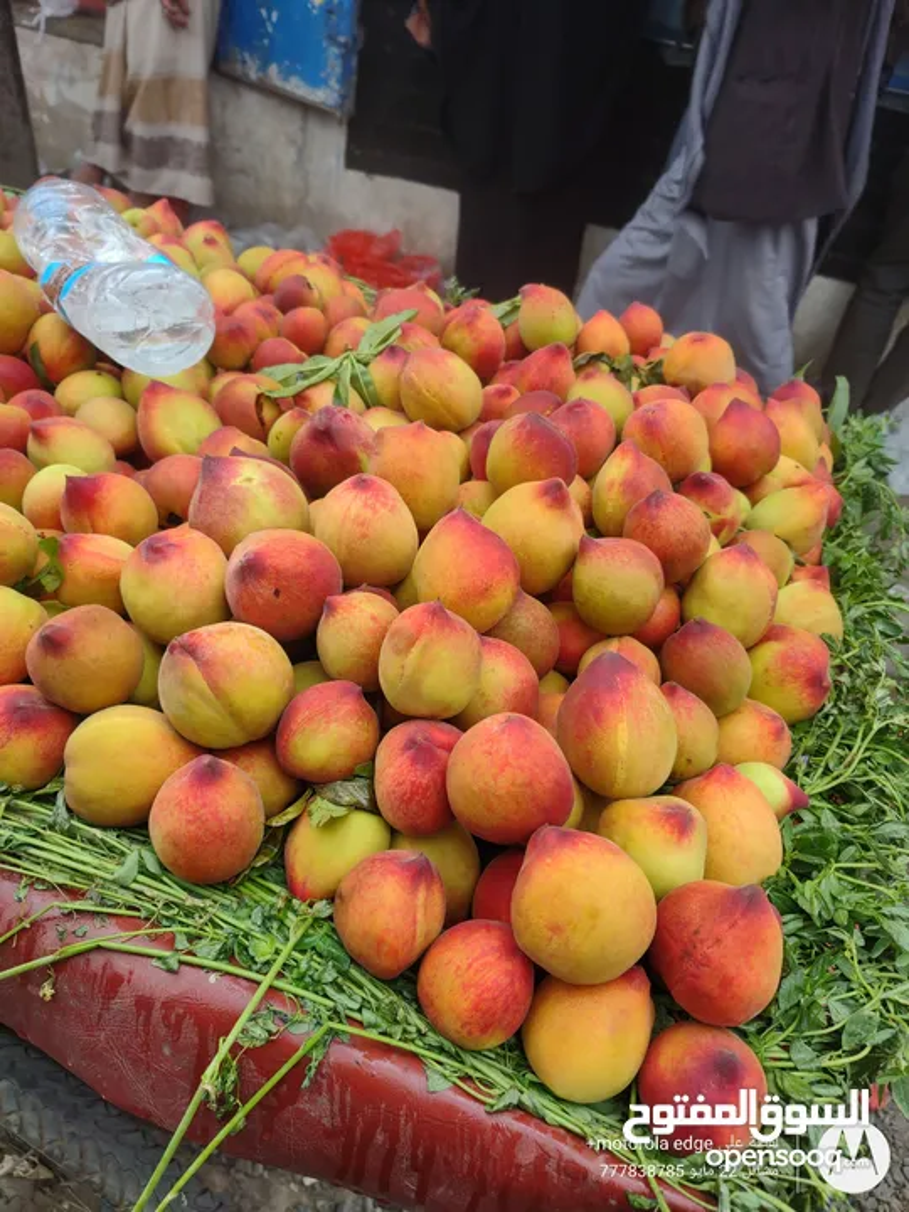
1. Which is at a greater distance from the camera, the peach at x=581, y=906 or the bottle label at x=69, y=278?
The bottle label.
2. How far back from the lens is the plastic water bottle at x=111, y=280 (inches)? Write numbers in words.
Twenty-nine inches.
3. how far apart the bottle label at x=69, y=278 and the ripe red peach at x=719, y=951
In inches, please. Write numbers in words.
Twenty-three inches.
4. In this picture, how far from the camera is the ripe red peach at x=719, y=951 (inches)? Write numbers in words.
Eighteen inches.
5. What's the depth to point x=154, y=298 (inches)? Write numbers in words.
Thirty inches.
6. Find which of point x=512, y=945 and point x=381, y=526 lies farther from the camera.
Point x=381, y=526.
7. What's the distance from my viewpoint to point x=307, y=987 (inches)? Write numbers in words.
Eighteen inches.
